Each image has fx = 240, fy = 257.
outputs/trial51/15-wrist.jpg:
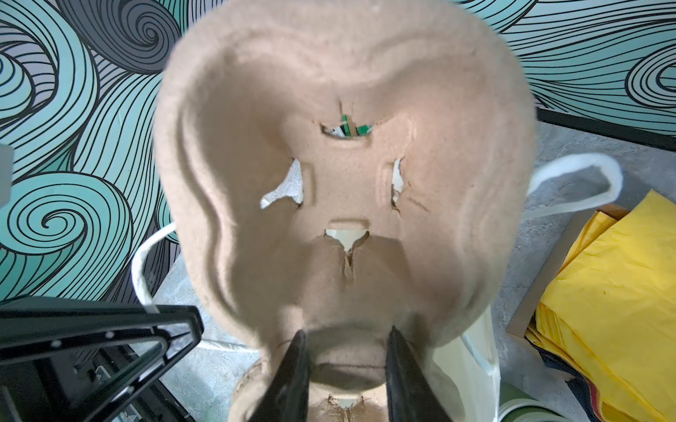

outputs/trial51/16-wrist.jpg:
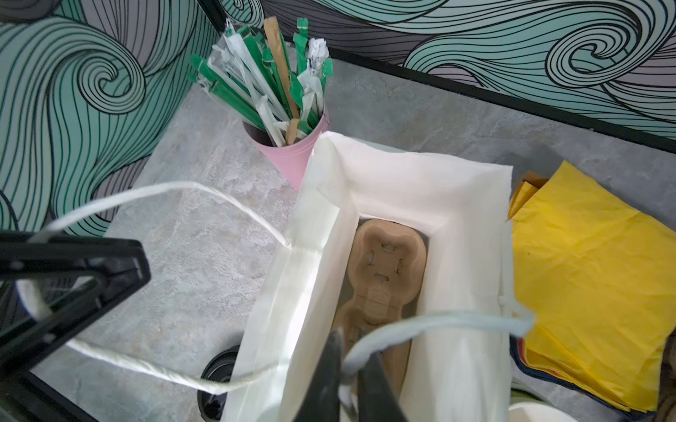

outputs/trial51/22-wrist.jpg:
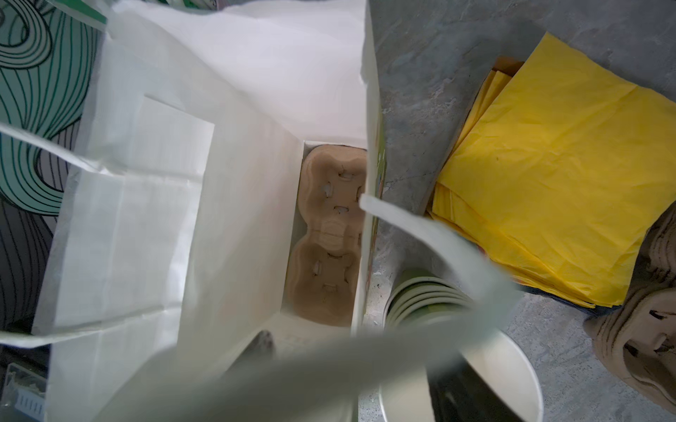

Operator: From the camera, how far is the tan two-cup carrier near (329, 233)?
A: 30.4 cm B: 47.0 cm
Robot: A
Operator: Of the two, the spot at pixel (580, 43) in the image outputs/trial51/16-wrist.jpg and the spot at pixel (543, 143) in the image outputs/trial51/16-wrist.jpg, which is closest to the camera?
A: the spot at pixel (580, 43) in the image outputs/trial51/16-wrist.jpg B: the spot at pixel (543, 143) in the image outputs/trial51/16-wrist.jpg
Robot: A
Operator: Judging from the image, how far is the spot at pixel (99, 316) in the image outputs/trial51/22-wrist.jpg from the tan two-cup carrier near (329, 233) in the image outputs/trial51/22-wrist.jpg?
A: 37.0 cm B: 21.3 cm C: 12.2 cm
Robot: B
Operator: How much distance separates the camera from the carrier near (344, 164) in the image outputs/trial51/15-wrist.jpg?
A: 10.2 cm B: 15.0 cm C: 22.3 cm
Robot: A
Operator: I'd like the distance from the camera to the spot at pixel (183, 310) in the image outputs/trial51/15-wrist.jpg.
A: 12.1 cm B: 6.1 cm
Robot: A
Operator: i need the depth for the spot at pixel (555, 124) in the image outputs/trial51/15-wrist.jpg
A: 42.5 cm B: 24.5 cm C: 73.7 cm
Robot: A
